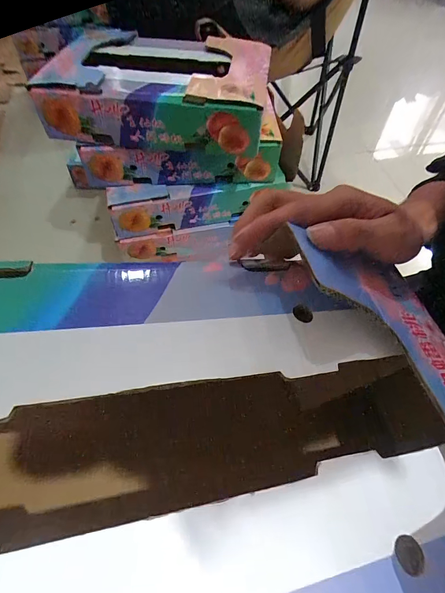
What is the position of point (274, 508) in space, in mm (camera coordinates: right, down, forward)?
(23, 95, 147)

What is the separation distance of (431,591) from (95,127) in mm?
698

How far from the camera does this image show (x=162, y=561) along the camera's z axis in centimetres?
12.4

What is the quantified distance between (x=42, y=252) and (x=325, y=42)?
1.033 m

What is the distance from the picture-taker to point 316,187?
1.201 meters

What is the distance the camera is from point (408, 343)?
0.695 ft

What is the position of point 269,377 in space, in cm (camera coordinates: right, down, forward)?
(2.7, 4.6, 18.7)

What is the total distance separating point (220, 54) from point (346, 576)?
0.768m

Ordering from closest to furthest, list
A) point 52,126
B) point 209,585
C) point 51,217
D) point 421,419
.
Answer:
point 209,585
point 421,419
point 52,126
point 51,217

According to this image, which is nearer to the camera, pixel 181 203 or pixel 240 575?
pixel 240 575

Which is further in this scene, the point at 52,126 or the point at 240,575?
the point at 52,126

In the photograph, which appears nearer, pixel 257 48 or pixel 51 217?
pixel 257 48

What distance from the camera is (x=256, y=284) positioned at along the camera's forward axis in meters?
0.234

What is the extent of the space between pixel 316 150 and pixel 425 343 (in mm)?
1046

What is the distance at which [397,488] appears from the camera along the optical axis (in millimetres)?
166

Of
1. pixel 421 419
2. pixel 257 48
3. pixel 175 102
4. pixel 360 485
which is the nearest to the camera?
pixel 360 485

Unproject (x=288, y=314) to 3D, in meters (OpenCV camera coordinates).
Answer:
(0.044, 0.012, 0.220)

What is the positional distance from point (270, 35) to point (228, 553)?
2.713 feet

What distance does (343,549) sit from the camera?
0.473 feet

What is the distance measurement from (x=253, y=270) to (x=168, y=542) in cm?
16.6

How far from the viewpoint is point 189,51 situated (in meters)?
0.645

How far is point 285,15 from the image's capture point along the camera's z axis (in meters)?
0.666

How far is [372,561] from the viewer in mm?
144
